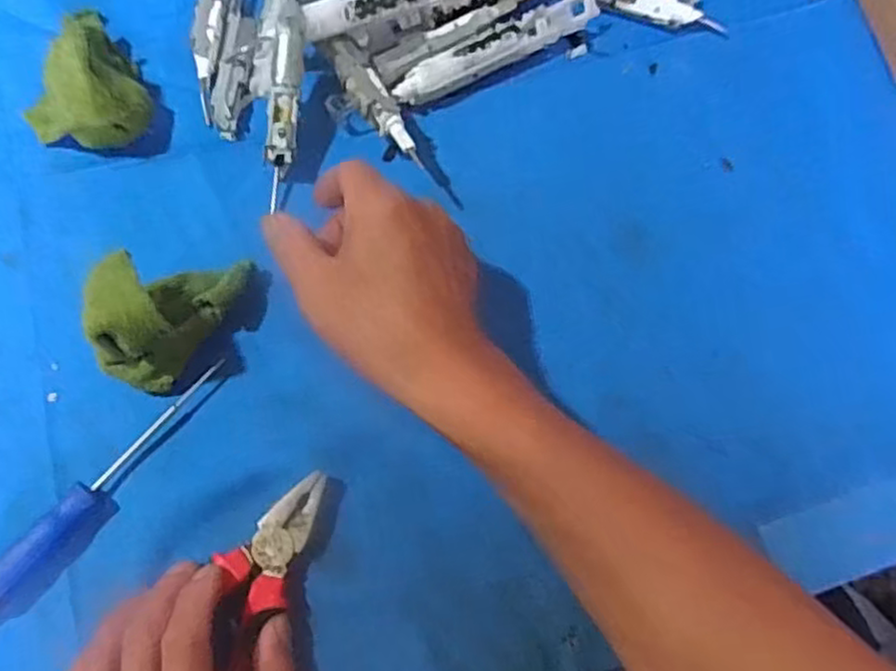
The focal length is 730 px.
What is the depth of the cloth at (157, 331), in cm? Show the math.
Edges: (83, 286), (250, 286)
Actual size: about 9.2 cm
Size in the image = 250 - 83 = 167 px
Depth = focal length * actual size / size in the image = 730 * 9.2 / 167 = 40.2 cm
